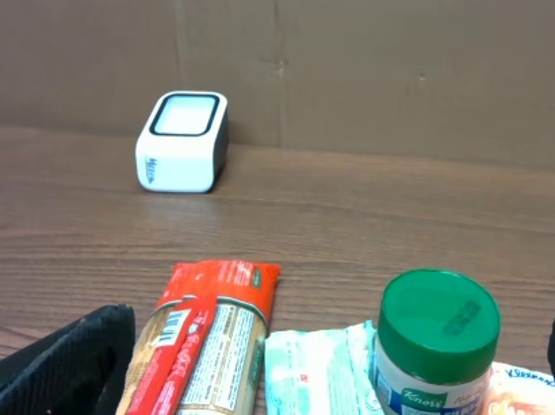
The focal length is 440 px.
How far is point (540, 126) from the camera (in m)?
0.578
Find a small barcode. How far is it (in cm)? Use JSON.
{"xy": [178, 315], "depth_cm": 28.8}
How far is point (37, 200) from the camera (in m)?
0.492
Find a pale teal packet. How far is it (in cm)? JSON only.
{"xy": [316, 361], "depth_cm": 27.7}
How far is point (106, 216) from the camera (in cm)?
46.5
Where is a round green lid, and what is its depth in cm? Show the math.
Pixel: (440, 319)
Edges: (379, 317), (497, 336)
Span in the image = sqrt((497 - 379)**2 + (336 - 317)**2) = 120 px
True span ~ 6.1 cm
Distance from the camera = focal length * true span / span in the image = 440 * 6.1 / 120 = 22.4 cm
